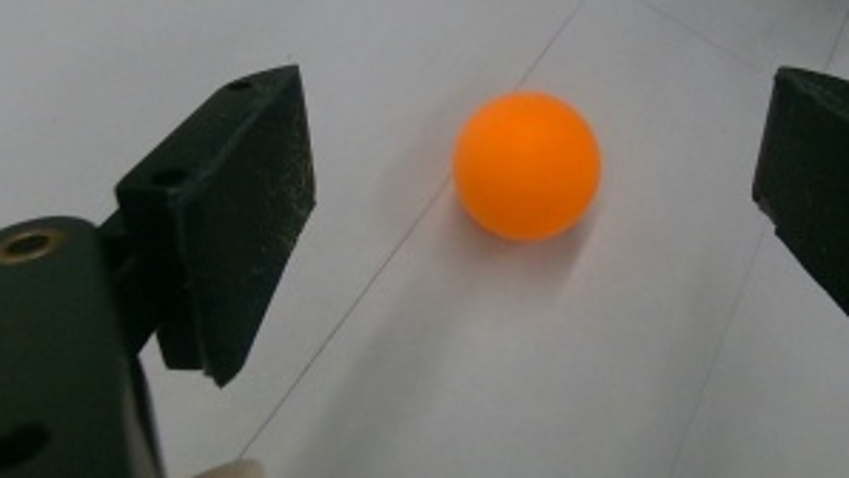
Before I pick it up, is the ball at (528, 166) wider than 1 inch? Yep
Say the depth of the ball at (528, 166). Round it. 6 inches
